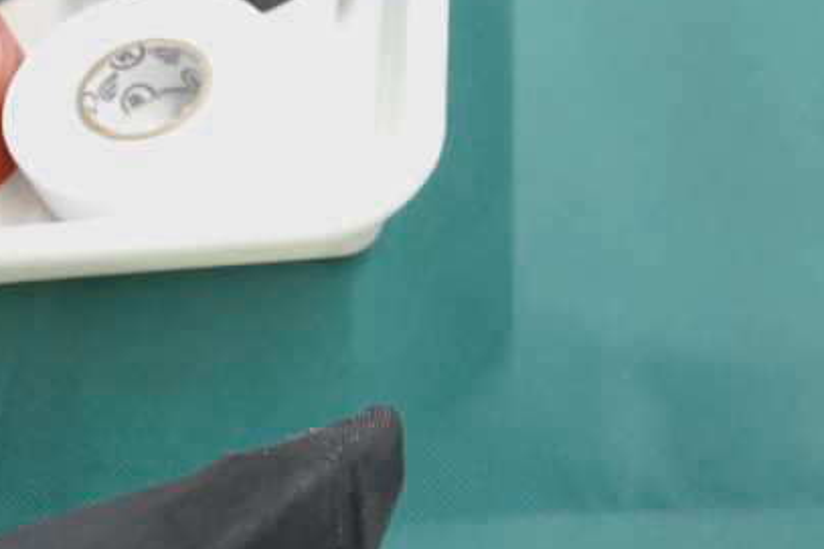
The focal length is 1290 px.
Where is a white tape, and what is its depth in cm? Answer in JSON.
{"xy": [144, 110], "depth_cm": 35.0}
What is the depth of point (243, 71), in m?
0.34
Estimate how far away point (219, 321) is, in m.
0.33
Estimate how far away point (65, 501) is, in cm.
30.2
